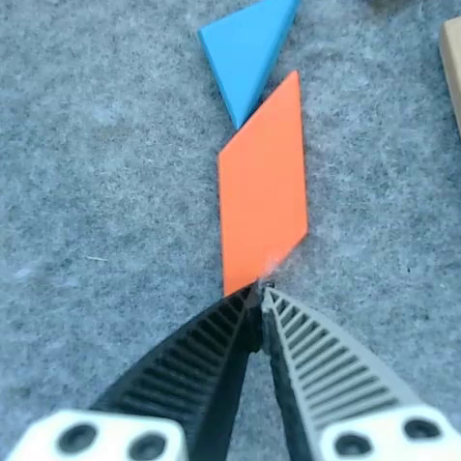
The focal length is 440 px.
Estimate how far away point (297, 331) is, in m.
0.098
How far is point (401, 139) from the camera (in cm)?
13.0
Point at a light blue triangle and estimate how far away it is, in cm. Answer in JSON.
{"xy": [250, 51], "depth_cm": 12.9}
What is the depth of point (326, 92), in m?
0.133
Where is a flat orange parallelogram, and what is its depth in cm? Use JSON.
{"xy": [264, 186], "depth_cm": 12.4}
